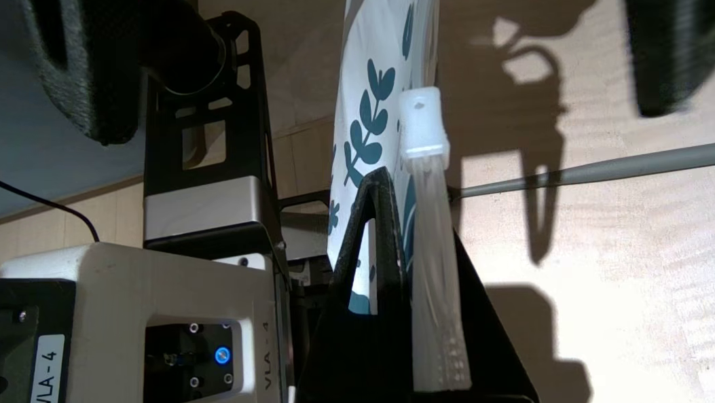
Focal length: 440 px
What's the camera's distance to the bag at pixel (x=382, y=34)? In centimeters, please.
It's 12.0 cm away.
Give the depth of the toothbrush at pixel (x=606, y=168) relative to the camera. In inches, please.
Its depth is about 9.2 in.
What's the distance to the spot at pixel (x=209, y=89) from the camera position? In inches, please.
Its depth is about 20.2 in.
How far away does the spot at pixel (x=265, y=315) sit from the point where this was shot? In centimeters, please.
Looks like 42.3 cm.
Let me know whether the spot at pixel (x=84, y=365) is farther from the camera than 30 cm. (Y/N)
N.
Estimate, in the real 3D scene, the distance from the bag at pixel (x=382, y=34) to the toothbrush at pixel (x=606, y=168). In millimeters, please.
About 173 mm apart.
